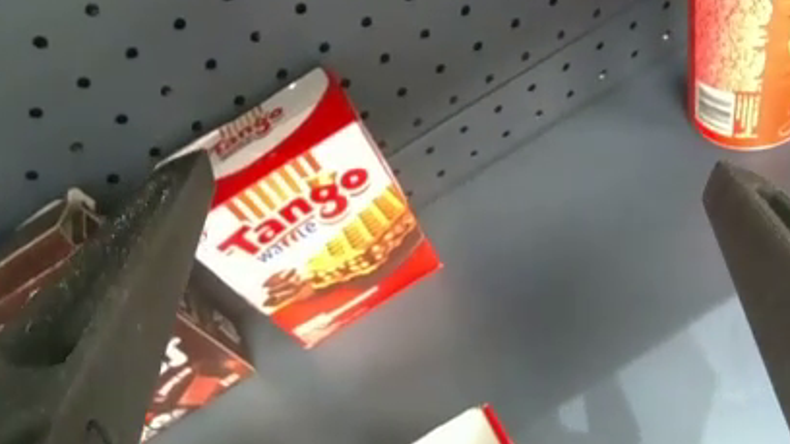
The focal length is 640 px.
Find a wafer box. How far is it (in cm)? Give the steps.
Pixel: (312, 218)
Edge pixels: (211, 270), (386, 162)
Apparent size = sqrt((386 - 211)^2 + (270 - 162)^2) = 206 px
True size ≈ 9.9 cm
Distance from the camera = focal length * true size / apparent size = 640 * 9.9 / 206 = 30.8 cm
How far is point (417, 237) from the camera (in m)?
0.363
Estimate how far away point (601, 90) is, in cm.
41.9
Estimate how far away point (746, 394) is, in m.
0.298
